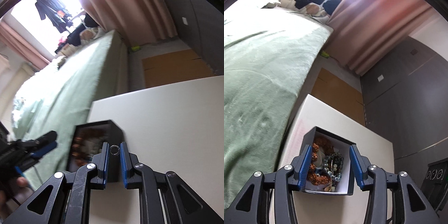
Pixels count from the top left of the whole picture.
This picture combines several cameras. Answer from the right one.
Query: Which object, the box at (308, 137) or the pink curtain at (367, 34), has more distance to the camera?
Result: The pink curtain sits farther back.
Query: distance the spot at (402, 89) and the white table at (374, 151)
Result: 85.6 cm
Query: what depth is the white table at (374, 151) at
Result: I'd estimate 34.3 cm.
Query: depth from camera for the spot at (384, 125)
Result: Roughly 92.8 cm.
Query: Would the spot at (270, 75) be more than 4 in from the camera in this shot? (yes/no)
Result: Yes.
